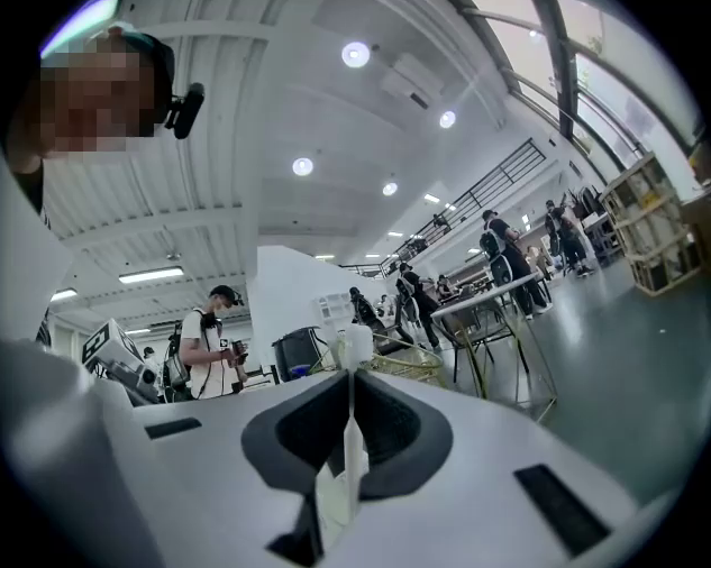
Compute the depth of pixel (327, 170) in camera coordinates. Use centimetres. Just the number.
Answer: 461.8
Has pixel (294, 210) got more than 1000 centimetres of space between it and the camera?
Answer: no
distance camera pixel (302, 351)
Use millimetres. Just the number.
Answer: 2505
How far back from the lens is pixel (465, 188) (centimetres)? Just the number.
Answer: 460.6
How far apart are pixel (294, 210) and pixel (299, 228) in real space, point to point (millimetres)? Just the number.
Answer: 987
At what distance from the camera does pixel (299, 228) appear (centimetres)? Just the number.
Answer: 659.1
